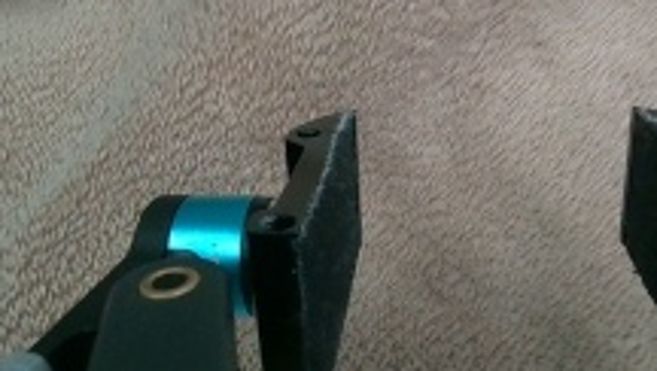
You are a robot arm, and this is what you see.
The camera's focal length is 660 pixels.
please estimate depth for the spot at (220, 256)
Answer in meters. Depth: 0.078 meters.
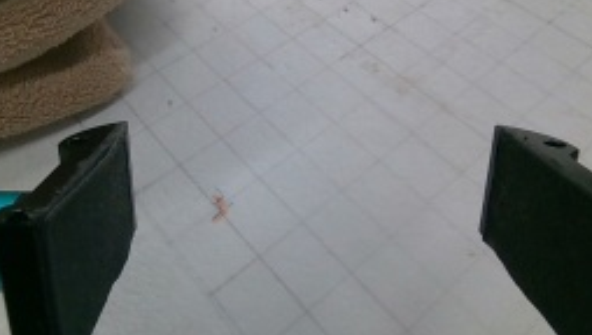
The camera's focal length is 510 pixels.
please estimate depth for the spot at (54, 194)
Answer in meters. Depth: 0.071 meters.
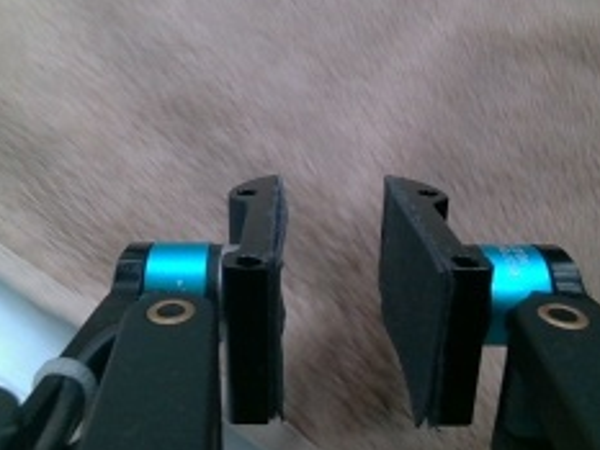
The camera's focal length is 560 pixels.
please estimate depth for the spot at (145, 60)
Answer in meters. Depth: 0.173 meters.
